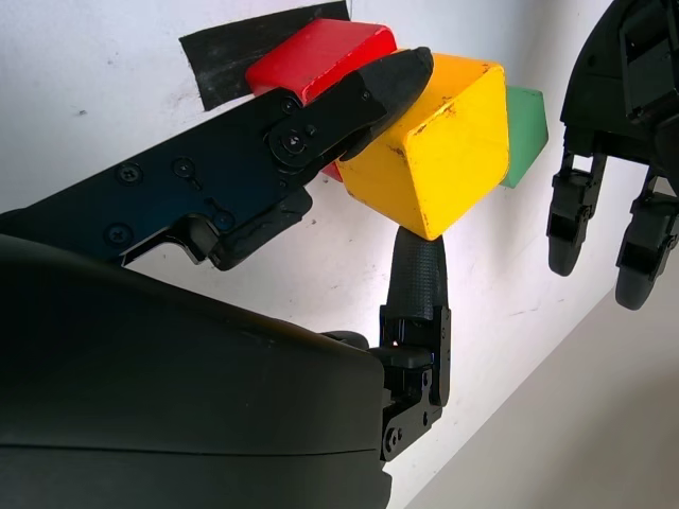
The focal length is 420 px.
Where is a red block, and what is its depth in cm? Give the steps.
Position in the image: (318, 52)
Edges: (257, 95), (374, 24)
Size in the image = sqrt((374 - 257)^2 + (95 - 24)^2) = 137 px
Real size ≈ 5.7 cm
Depth = focal length * real size / size in the image = 420 * 5.7 / 137 = 17.5 cm
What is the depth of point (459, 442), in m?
0.61
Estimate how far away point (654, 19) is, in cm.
19.7
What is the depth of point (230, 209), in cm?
8.2
